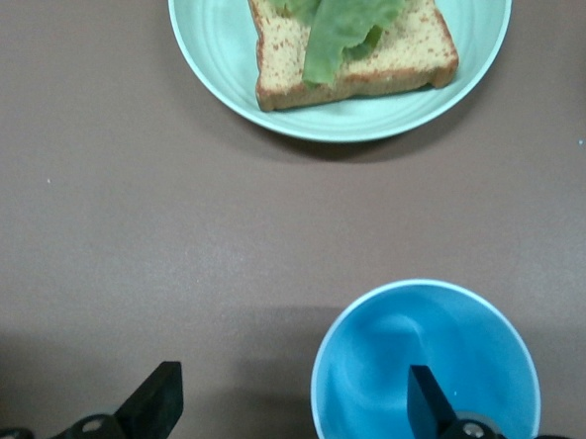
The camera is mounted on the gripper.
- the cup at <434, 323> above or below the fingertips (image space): above
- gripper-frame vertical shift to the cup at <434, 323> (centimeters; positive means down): -2.1
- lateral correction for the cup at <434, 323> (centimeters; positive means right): 6.5
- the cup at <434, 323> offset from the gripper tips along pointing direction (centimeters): 2.3
